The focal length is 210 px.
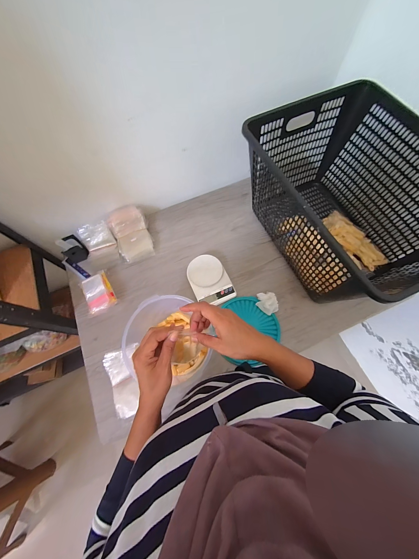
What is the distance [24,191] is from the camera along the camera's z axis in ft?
2.187

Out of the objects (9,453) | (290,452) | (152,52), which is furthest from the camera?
(9,453)

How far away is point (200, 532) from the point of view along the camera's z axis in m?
0.170

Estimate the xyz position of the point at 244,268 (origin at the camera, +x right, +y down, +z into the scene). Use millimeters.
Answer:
(124, -38, 731)

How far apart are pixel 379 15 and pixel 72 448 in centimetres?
224.6

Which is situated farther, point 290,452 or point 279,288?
point 279,288

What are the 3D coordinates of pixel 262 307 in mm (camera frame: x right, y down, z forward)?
(169, 89, 666)

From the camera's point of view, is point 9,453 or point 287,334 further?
point 9,453

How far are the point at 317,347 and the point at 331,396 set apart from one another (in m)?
1.106

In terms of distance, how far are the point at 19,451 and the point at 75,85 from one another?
5.813 ft

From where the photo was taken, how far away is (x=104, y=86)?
631 millimetres

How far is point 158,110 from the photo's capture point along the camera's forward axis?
707mm

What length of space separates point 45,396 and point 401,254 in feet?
6.210

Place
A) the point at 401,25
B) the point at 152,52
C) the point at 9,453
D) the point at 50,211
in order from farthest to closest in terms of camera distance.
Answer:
the point at 9,453 → the point at 50,211 → the point at 152,52 → the point at 401,25

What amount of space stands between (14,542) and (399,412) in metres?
1.766

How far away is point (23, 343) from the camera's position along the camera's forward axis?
0.804m

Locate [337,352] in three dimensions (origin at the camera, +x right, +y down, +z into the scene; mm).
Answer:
(774, 443, 1255)

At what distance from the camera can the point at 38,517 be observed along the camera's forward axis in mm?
1087

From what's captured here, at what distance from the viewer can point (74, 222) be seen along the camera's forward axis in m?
0.770

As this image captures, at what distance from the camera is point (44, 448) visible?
4.035ft

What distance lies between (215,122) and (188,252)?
48.6cm

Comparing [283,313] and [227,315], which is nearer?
[227,315]

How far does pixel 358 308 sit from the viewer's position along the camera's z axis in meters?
0.663
